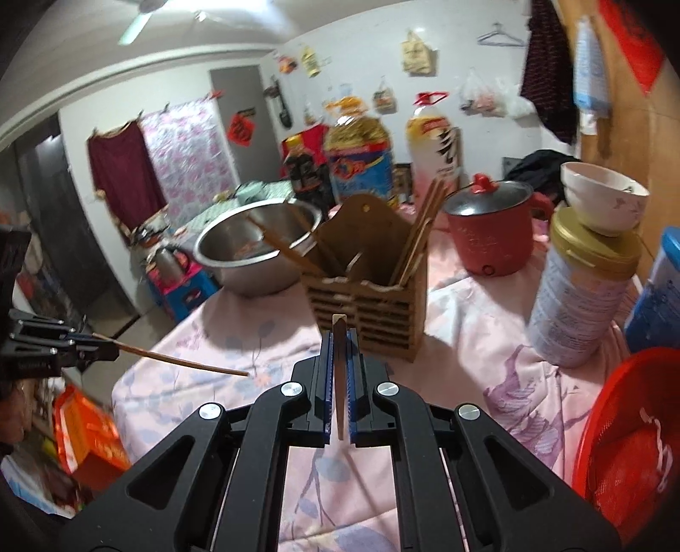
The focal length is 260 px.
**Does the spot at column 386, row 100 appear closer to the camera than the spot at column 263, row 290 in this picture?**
Nope

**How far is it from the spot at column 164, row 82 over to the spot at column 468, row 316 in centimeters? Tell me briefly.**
Straight line: 296.0 centimeters.

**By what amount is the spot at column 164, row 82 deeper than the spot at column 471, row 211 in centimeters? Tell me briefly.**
About 123.3 centimeters further away.

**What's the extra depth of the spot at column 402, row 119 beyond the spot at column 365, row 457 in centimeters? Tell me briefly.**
The gap is 198.7 centimeters.

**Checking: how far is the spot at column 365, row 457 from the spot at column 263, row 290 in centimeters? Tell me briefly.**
roughly 35.3 centimeters

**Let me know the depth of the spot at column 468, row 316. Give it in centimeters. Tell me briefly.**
The depth is 35.5 centimeters.

